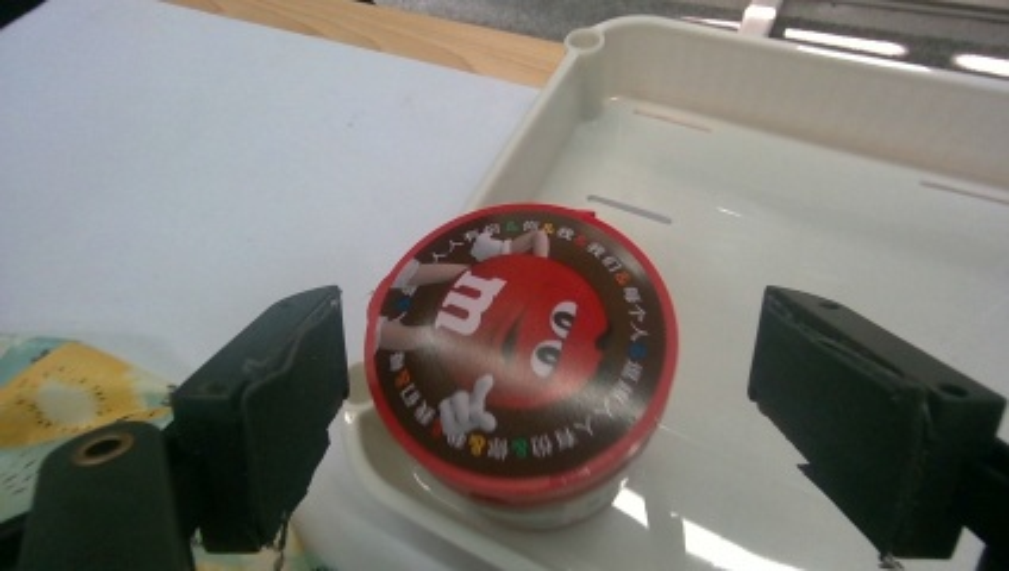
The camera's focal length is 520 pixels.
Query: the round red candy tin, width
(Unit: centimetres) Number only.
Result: 7.1
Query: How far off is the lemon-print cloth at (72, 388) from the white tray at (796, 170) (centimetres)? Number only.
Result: 27.7
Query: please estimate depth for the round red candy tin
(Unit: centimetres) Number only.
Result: 11.8
